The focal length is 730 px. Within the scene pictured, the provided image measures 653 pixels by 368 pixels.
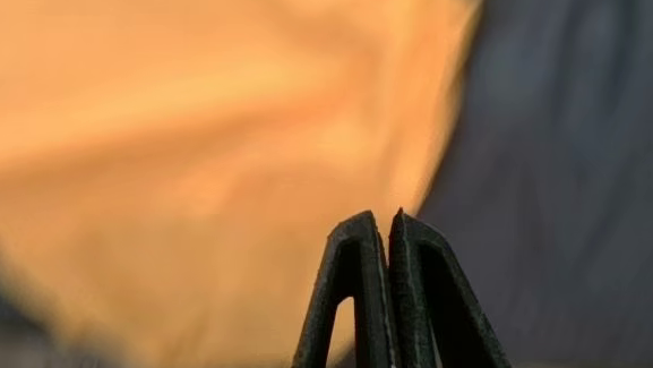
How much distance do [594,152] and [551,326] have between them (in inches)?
3.07

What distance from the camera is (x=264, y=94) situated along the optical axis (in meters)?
0.318

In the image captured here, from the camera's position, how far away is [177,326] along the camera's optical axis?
0.352m

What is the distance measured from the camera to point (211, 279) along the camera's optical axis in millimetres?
340

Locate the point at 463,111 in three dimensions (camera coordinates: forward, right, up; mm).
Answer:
(311, 57, 30)

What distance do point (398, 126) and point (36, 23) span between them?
0.171 meters

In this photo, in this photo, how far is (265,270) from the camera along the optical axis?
33.5 centimetres

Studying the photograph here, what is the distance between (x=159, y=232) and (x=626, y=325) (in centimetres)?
21.3

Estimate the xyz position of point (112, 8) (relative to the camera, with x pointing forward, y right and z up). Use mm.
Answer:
(333, -95, 77)

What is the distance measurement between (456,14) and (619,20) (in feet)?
0.215

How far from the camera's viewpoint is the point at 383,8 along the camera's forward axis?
1.043ft

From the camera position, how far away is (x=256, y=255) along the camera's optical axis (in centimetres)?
33.5

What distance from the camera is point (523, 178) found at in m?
0.308

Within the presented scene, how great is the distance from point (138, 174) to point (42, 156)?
47mm

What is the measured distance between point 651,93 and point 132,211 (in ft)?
0.743

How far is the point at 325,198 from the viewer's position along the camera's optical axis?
0.326 meters

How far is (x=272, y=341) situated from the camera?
348mm

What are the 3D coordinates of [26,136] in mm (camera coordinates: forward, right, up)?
(339, -138, 21)
